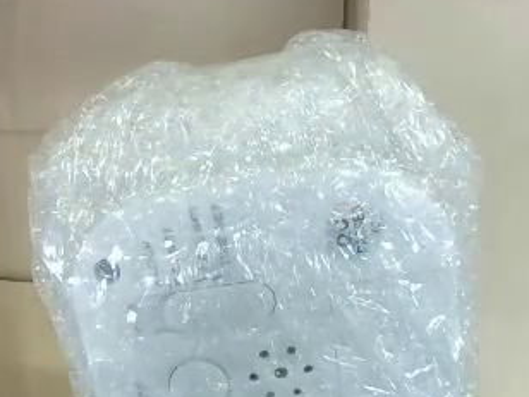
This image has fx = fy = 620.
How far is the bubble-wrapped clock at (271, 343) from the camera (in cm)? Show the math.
Real size ≈ 7.3 cm
Opposite edges: (68, 357), (472, 331)
Apparent size = √((472 - 68)² + (357 - 331)²) = 405 px
Depth = focal length · real size / apparent size = 620 · 7.3 / 405 = 11.2 cm
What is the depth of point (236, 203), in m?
0.097
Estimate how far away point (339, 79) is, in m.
0.105
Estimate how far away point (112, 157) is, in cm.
10.2
